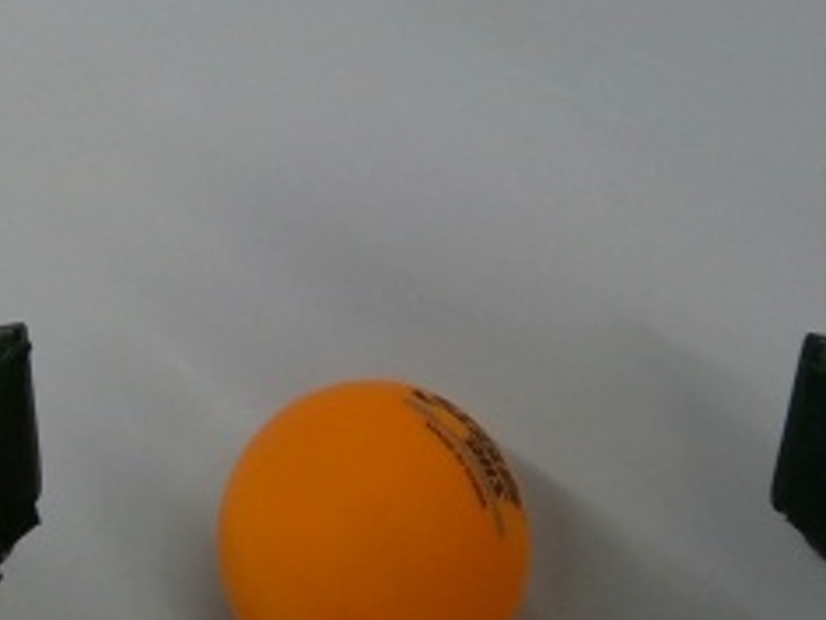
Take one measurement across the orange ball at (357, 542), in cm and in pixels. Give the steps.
True span: about 3.7 cm
Edges: (218, 542), (526, 542)
Span in the image = 526 - 218 = 308 px
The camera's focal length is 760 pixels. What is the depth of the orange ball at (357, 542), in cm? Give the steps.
Depth = focal length * true span / span in the image = 760 * 3.7 / 308 = 9.1 cm
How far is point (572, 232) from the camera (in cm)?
14.8
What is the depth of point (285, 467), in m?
0.092
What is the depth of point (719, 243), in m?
0.144
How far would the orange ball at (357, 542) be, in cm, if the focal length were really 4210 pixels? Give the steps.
Depth = focal length * true span / span in the image = 4210 * 3.7 / 308 = 50.6 cm
